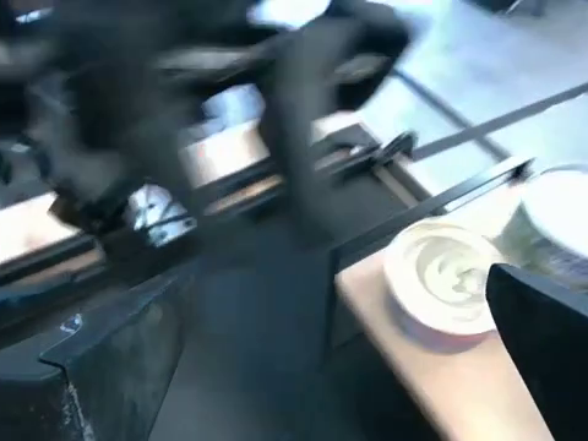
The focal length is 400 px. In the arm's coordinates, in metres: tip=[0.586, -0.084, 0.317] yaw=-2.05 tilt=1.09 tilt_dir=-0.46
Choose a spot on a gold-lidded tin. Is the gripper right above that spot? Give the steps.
Gold-lidded tin: pixel (441, 256)
Going straight down, the gripper lands: below the image
Gap right in the image ≈ 0.073 m
Gap up in the image ≈ 0.112 m
Image right, in the arm's axes = (cos(yaw), sin(yaw)) = (cos(-2.05), sin(-2.05)) = (-0.461, -0.887)
Image up, in the arm's axes = (-sin(yaw), cos(yaw)) = (0.887, -0.461)
Move = gap right * image right + gap up * image up = 0.073 * (-0.461, -0.887) + 0.112 * (0.887, -0.461) = (0.066, -0.116) m
Goal = tip + move = (0.586, -0.084) + (0.066, -0.116) = (0.652, -0.200) m
Distance to move = sqrt(0.066^2 + (-0.116)^2) = 0.133 m
Lined up (within 0.02 m)? 0.133 >= 0.02, so no
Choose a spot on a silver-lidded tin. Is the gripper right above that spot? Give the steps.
Silver-lidded tin: pixel (586, 230)
Going straight down, the gripper lands: below the image
Gap right in the image ≈ 0.167 m
Gap up in the image ≈ 0.115 m
Image right, in the arm's axes = (cos(yaw), sin(yaw)) = (cos(-2.05), sin(-2.05)) = (-0.461, -0.887)
Image up, in the arm's axes = (-sin(yaw), cos(yaw)) = (0.887, -0.461)
Move = gap right * image right + gap up * image up = 0.167 * (-0.461, -0.887) + 0.115 * (0.887, -0.461) = (0.025, -0.201) m
Goal = tip + move = (0.586, -0.084) + (0.025, -0.201) = (0.611, -0.285) m
Distance to move = sqrt(0.025^2 + (-0.201)^2) = 0.203 m
Lined up (within 0.02 m)? 0.203 >= 0.02, so no
